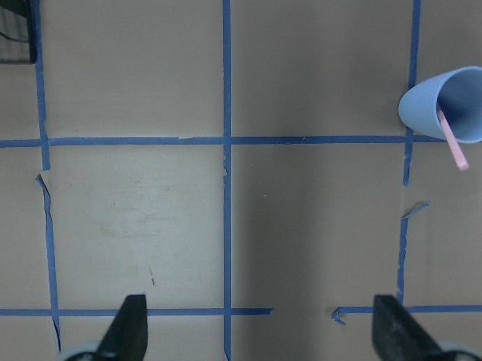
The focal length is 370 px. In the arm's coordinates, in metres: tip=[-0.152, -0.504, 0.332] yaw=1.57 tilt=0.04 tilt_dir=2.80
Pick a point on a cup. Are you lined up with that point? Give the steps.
Cup: at (454, 89)
Going straight down, the gripper lands at: (236, 195)
Offset right in the image ≈ 0.261 m
Offset up in the image ≈ 0.126 m
Image right, in the arm's axes = (cos(yaw), sin(yaw)) = (cos(1.57), sin(1.57)) = (0.001, 1.000)
Image up, in the arm's axes = (-sin(yaw), cos(yaw)) = (-1.000, 0.001)
Move = offset right × image right + offset up × image up = 0.261 × (0.001, 1.000) + 0.126 × (-1.000, 0.001) = (-0.126, 0.261) m
Target = tip + move = (-0.152, -0.504) + (-0.126, 0.261) = (-0.278, -0.243) m
Distance to move = √((-0.126)² + 0.261²) = 0.290 m
Lined up (within 0.02 m)? 0.290 ≥ 0.02, so no
